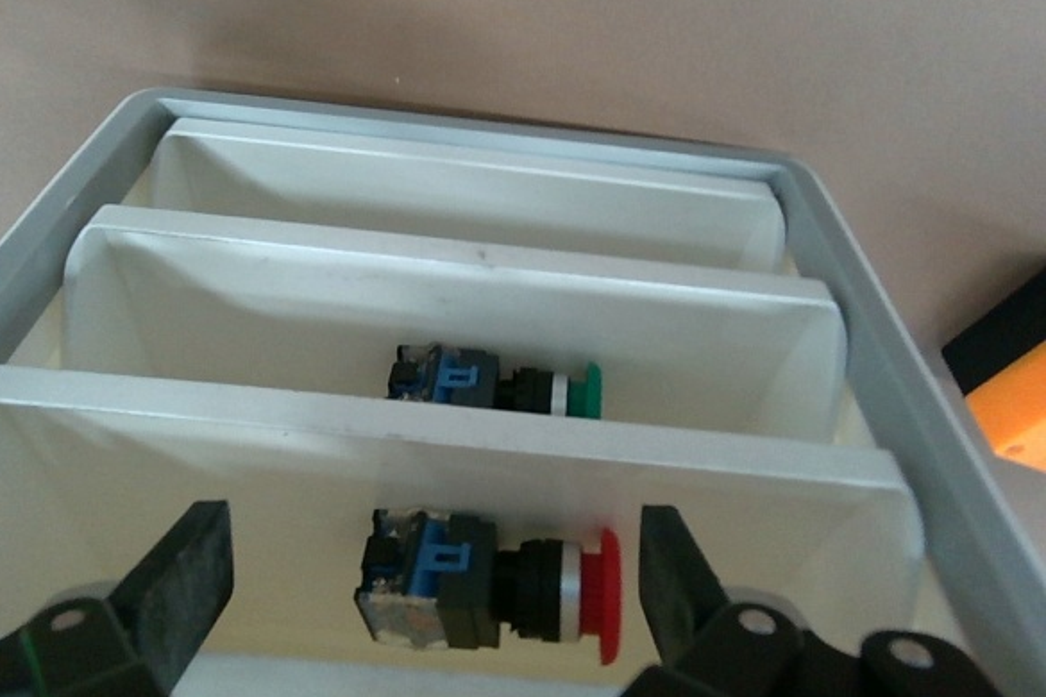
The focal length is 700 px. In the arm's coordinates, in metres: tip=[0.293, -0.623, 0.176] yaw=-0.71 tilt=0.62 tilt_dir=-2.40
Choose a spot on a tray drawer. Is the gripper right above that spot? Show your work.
Tray drawer: at (440, 444)
Going straight down, the gripper lands at: (449, 442)
Error right in the image ~ -0.002 m
Error up in the image ~ 0.001 m
Image right, in the arm's axes = (cos(yaw), sin(yaw)) = (cos(-0.71), sin(-0.71)) = (0.758, -0.652)
Image up, in the arm's axes = (-sin(yaw), cos(yaw)) = (0.652, 0.758)
Move = error right * image right + error up * image up = -0.002 * (0.758, -0.652) + 0.001 * (0.652, 0.758) = (-0.001, 0.002) m
Goal = tip + move = (0.293, -0.623) + (-0.001, 0.002) = (0.292, -0.621) m
Length of the move = sqrt((-0.001)**2 + 0.002**2) = 0.002 m
Lined up (within 0.02 m)? 0.002 < 0.02, so yes
